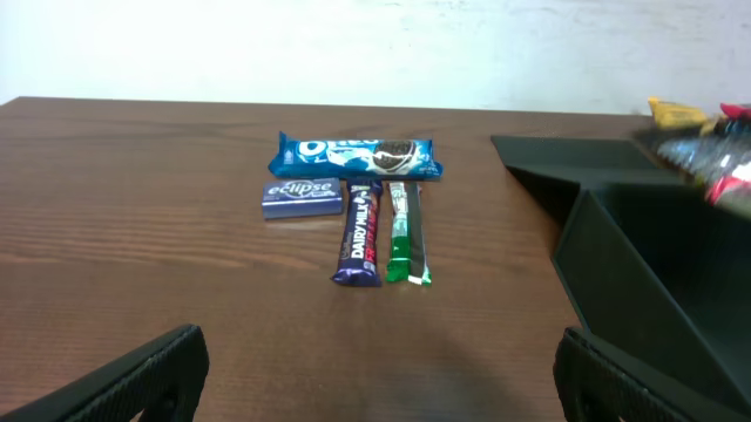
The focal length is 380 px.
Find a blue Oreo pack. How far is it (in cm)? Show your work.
Location: (377, 158)
Edges: (277, 155), (432, 157)
Apparent size = sqrt((432 - 277)^2 + (157 - 155)^2) = 155 px
Physical size ≈ 16.9 cm
Depth = focal length * physical size / apparent size = 380 * 16.9 / 155 = 41.4 cm
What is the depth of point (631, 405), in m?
0.067
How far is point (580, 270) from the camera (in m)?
0.304
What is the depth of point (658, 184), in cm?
29.6
